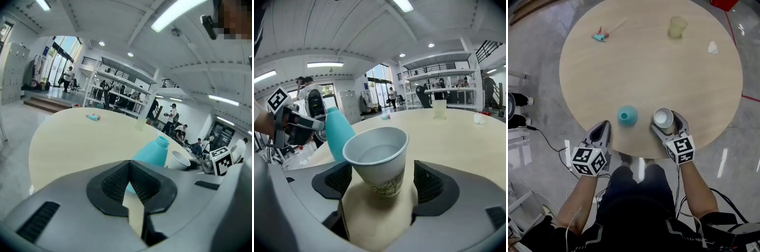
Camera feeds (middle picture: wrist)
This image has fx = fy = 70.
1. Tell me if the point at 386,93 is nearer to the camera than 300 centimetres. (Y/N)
N
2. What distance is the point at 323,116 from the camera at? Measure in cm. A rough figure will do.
It's roughly 105 centimetres from the lens.
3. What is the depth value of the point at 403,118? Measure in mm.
Maybe 477 millimetres.
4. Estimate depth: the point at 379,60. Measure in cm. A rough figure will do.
Its depth is about 241 centimetres.
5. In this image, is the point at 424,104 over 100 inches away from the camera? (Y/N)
N
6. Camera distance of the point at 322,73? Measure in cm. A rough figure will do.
241 centimetres, roughly.
